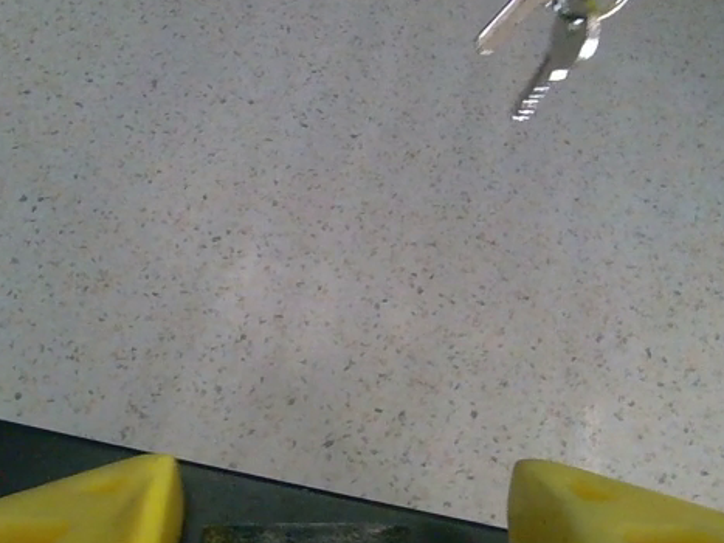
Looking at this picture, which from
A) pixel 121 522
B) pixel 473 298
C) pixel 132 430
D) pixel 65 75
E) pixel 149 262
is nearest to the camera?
pixel 121 522

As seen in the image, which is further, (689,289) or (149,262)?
(689,289)

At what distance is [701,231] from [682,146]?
7.1cm

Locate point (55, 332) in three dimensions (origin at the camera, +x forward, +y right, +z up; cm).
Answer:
(28.3, -14.8, -3.0)

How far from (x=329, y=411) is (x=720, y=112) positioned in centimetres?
36.9

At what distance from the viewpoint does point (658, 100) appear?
0.445 m

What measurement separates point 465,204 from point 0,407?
0.267 m

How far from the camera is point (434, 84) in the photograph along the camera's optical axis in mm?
412

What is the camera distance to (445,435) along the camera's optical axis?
29.5cm

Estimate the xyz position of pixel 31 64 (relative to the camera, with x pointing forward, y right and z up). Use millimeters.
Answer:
(360, -203, 128)

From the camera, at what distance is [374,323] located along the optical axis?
1.038 feet

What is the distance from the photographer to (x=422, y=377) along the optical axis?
1.006 feet

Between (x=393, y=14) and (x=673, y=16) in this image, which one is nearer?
(x=393, y=14)

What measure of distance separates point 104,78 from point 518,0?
31.0 cm

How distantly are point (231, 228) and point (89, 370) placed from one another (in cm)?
10.3

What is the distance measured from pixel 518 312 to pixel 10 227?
0.275 metres

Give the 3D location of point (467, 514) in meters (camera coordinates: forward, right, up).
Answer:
(0.278, 0.048, -0.111)

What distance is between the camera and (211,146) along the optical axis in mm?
353

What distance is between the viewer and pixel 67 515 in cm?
7.0

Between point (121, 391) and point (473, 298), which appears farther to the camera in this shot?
point (473, 298)

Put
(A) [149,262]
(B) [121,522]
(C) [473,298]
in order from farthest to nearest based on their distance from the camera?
(C) [473,298] > (A) [149,262] > (B) [121,522]

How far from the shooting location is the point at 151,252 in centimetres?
31.3

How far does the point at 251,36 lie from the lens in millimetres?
404
